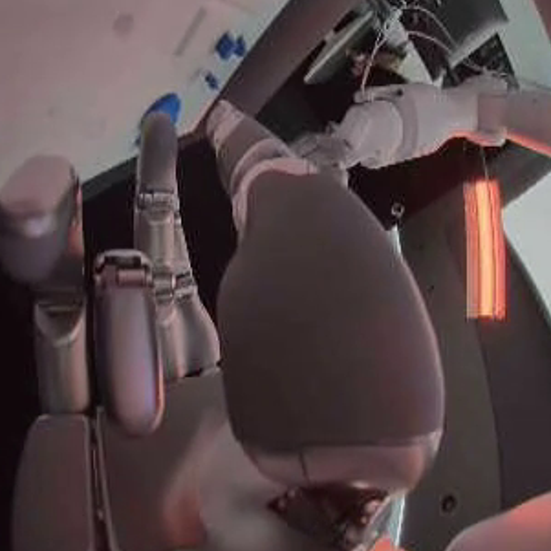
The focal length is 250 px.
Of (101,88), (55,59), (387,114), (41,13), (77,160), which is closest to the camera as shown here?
(41,13)

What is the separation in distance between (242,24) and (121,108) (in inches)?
6.68

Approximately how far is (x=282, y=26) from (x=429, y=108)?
0.293m

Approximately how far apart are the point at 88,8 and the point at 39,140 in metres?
0.102

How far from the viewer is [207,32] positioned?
19.7 centimetres

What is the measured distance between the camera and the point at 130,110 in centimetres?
20.9

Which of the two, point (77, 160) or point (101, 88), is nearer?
point (101, 88)

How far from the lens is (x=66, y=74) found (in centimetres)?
10.1

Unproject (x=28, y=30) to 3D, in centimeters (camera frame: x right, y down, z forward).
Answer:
(-12.4, -10.0, 5.5)

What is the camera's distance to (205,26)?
0.187m

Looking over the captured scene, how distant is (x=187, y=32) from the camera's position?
6.86 inches

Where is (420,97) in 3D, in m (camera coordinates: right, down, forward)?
(0.284, -0.247, 0.376)

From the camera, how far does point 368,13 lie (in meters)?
1.155

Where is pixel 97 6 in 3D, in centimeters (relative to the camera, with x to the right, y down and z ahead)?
(-10.1, -12.8, 8.2)

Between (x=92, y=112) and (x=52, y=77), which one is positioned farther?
(x=92, y=112)

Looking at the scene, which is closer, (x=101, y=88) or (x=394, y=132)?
(x=101, y=88)

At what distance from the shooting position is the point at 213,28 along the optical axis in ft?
0.649

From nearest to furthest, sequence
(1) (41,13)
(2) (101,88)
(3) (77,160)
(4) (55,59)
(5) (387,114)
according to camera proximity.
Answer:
1. (1) (41,13)
2. (4) (55,59)
3. (2) (101,88)
4. (3) (77,160)
5. (5) (387,114)

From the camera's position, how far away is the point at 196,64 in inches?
9.45

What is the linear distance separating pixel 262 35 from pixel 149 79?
0.694 feet

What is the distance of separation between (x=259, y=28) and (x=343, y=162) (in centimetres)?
23.8

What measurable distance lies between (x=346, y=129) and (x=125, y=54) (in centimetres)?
36.8

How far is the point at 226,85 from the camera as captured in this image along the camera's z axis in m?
0.370
